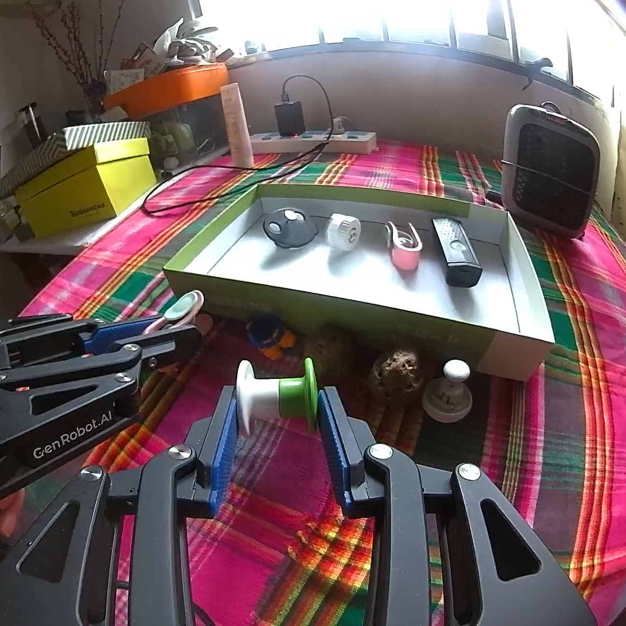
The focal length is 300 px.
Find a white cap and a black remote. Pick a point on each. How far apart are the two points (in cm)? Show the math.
White cap: pixel (343, 232), depth ≈ 21.1 cm
Black remote: pixel (456, 254), depth ≈ 17.4 cm
Offset across the image ≈ 7.6 cm
Depth offset = 21.1 − 17.4 = 3.7 cm
Distance = √(offset across the image² + depth offset²) = √(7.6² + 3.7²) = 8.5 cm
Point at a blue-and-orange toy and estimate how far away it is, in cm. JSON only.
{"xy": [271, 336], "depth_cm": 16.7}
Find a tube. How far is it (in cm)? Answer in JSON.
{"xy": [237, 125], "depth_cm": 38.5}
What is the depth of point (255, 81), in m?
0.53
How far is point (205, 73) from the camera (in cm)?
44.3
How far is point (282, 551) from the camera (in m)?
0.10
